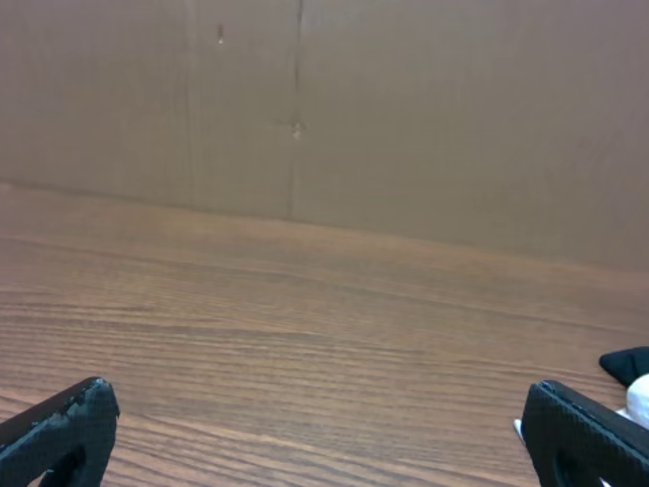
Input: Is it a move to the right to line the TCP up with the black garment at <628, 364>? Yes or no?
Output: yes
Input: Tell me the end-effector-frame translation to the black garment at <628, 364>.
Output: 27.0 cm right, 18.5 cm down and 23.3 cm forward
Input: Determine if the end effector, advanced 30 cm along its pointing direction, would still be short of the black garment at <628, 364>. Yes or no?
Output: no
